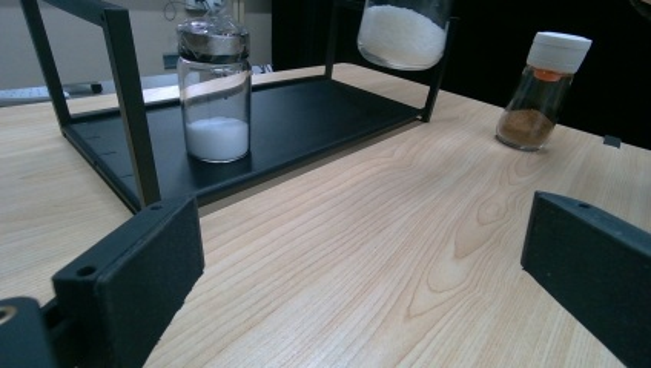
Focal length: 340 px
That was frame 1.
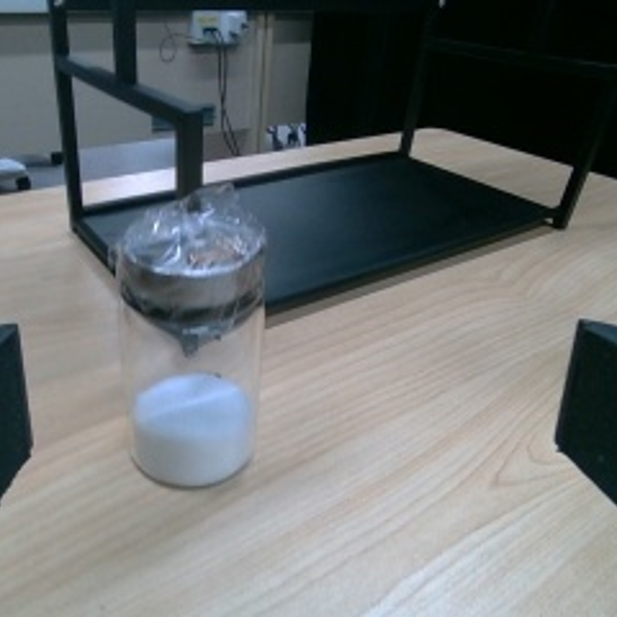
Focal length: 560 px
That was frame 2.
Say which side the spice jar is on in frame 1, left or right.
Right
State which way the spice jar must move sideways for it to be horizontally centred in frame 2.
Right
